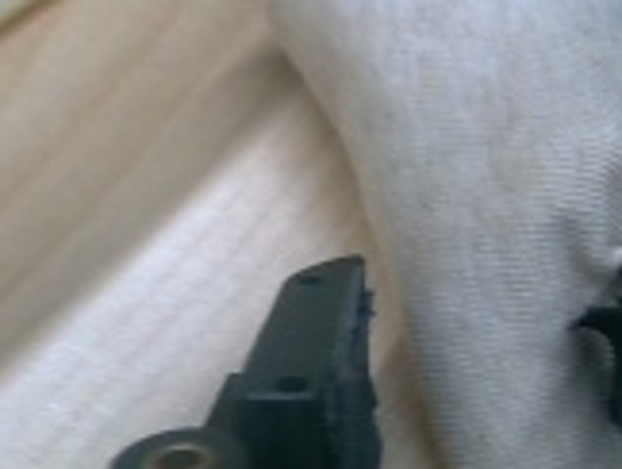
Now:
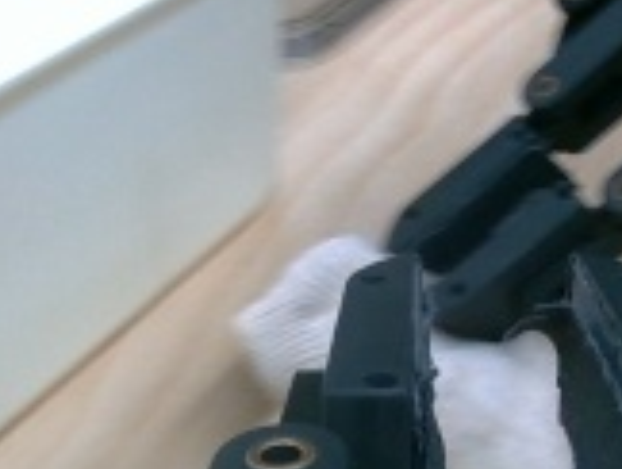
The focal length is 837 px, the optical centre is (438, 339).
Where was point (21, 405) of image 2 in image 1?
out of view
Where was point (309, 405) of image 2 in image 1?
on the gripper
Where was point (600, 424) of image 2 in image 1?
on the gripper
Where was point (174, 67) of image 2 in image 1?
out of view
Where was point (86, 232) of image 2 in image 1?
out of view
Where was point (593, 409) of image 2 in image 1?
on the gripper
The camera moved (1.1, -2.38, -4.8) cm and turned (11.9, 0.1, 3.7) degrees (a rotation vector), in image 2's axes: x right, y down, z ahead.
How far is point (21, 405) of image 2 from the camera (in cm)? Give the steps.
Match in image 1: out of view, so can't triangulate
Depth by eye: about 17.0 cm
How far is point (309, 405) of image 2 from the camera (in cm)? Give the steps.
Match in image 1: it moves with the camera, so can't triangulate
Depth by eye: about 7.5 cm
